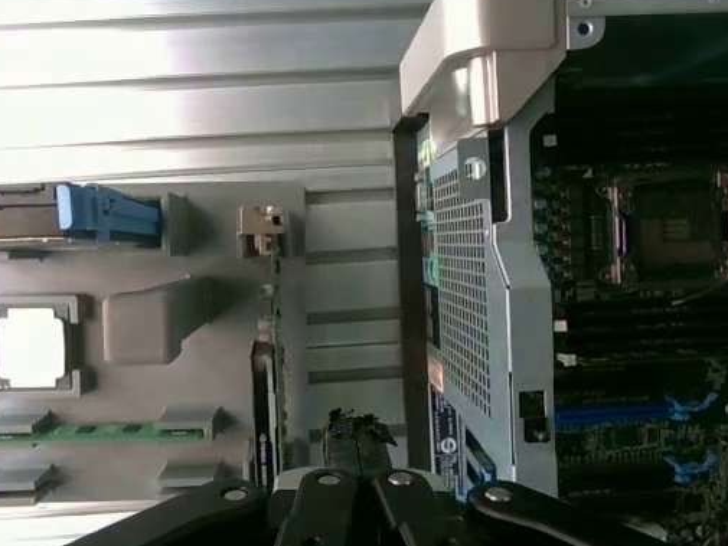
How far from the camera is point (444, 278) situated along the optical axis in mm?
311

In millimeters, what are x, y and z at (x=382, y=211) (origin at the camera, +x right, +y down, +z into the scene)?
(12, -41, 378)

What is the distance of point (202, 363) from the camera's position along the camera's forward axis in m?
0.368

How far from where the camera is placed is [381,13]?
0.371 meters

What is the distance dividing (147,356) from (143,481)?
7.24 inches

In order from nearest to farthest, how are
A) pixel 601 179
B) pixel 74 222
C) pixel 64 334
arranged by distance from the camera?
pixel 74 222
pixel 64 334
pixel 601 179

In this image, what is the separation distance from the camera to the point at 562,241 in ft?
1.212

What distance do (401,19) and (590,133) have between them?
0.467ft

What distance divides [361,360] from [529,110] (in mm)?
209

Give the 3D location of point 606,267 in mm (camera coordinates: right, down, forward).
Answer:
(155, -4, 374)

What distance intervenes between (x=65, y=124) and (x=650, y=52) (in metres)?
0.345

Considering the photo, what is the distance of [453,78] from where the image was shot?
24.3 centimetres

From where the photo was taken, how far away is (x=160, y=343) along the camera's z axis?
0.226m

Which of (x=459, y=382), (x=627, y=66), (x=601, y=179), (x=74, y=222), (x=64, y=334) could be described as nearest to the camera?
(x=74, y=222)

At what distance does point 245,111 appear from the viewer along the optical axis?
14.44 inches

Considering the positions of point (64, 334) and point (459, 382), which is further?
point (64, 334)

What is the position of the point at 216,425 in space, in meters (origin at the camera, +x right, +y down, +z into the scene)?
(-0.095, 0.099, 0.363)

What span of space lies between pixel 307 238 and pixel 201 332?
0.305 ft

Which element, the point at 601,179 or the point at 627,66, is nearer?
the point at 627,66

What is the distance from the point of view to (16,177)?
1.170 feet

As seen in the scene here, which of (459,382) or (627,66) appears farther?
(627,66)

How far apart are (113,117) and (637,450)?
40.8 centimetres

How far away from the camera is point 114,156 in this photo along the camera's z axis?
361 millimetres
